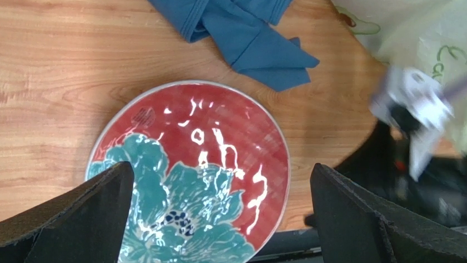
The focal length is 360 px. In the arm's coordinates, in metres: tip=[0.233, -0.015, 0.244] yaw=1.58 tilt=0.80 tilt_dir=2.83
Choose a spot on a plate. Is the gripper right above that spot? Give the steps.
Plate: pixel (221, 172)
Going straight down, the gripper lands at: (154, 118)
Error right in the picture ~ 0.073 m
Error up in the picture ~ -0.063 m
Picture right, in the arm's axes = (cos(yaw), sin(yaw)) = (cos(1.58), sin(1.58)) = (-0.009, 1.000)
Picture up, in the arm's axes = (-sin(yaw), cos(yaw)) = (-1.000, -0.009)
Move = error right * picture right + error up * picture up = 0.073 * (-0.009, 1.000) + (-0.063) * (-1.000, -0.009) = (0.062, 0.074) m
New position = tip + move = (0.233, -0.015) + (0.062, 0.074) = (0.295, 0.059) m
Distance to move = sqrt(0.062**2 + 0.074**2) = 0.097 m
Lined up (within 0.02 m)? 0.097 >= 0.02, so no
